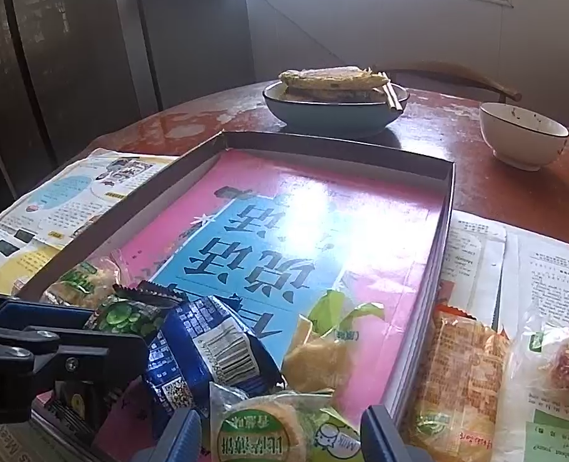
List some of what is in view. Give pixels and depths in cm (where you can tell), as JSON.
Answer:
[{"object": "blue packet", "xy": [212, 348], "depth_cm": 15.8}, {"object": "shallow grey tray", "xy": [446, 204]}, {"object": "clear-wrapped round cake", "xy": [262, 453]}]

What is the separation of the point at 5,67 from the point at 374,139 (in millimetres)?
1280

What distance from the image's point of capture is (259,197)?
0.32 metres

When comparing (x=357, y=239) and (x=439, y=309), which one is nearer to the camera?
(x=439, y=309)

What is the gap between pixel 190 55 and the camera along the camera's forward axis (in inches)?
40.59

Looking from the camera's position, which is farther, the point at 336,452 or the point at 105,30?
the point at 105,30

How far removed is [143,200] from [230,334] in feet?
0.58

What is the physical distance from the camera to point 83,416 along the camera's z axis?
12.5 cm

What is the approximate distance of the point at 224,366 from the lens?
0.15 meters

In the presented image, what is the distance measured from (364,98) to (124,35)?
67.0 centimetres

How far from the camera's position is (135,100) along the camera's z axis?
0.89m

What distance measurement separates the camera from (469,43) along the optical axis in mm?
1076

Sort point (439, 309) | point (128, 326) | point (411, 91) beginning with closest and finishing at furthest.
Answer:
point (128, 326)
point (439, 309)
point (411, 91)

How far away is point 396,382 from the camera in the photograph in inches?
6.31

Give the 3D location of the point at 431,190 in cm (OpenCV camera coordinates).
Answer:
(12.2, -3.8, 30.6)

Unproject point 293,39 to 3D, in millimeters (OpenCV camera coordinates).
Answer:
(33, -713, 1292)

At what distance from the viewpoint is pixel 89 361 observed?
0.383 ft

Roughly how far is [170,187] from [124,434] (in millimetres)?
223
